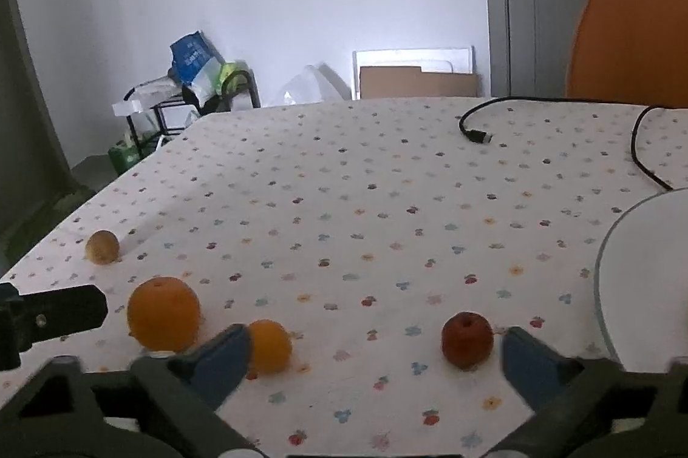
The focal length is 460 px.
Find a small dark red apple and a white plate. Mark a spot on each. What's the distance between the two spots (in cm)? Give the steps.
Small dark red apple: pixel (468, 335), depth ≈ 19.0 cm
White plate: pixel (660, 247), depth ≈ 20.6 cm
Gap across the image ≈ 11.5 cm
Depth gap = 20.6 − 19.0 = 1.6 cm
Distance = √(gap across the image² + depth gap²) = √(11.5² + 1.6²) = 11.6 cm
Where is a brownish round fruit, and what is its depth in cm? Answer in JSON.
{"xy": [164, 318], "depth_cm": 20.7}
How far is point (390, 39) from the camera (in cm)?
161.3
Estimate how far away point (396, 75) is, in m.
1.614
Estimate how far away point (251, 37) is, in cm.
174.2
